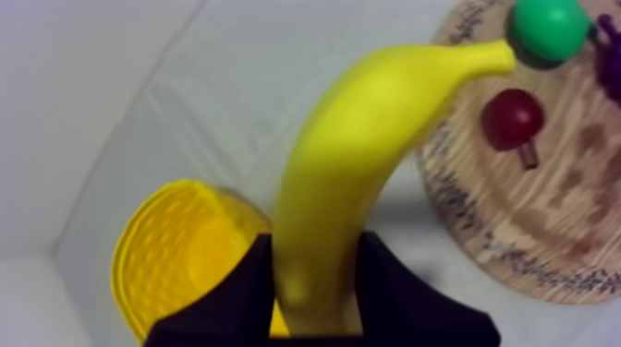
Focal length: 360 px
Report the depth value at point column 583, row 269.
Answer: 25.1 cm
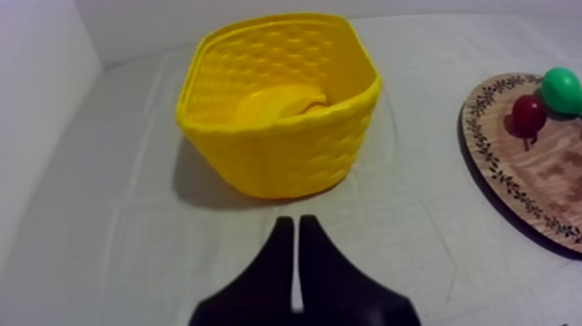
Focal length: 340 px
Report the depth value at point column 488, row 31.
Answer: 57.6 cm
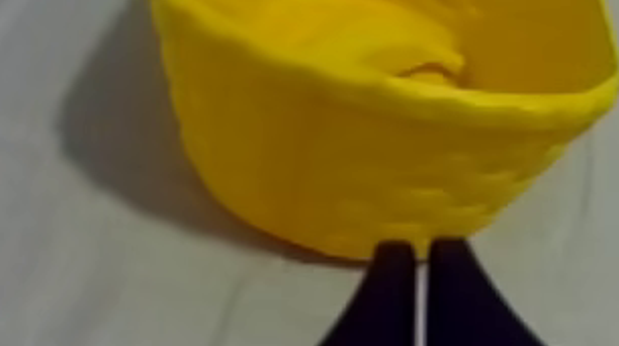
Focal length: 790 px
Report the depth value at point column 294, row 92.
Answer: 27.2 cm
